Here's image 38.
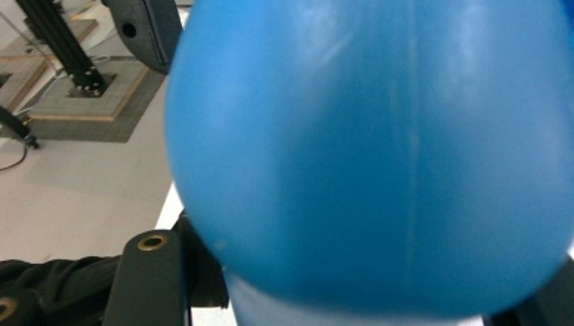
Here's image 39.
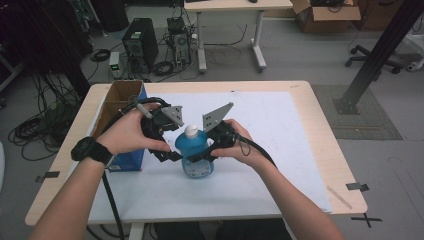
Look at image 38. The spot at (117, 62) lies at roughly 64.9 inches from the camera.
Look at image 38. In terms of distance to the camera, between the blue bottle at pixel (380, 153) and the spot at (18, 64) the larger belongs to the spot at (18, 64).
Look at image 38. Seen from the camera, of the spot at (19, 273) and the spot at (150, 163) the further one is the spot at (150, 163).
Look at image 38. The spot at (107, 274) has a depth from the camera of 14.0 inches.
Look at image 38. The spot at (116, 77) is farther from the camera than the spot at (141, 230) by 21.0 inches.
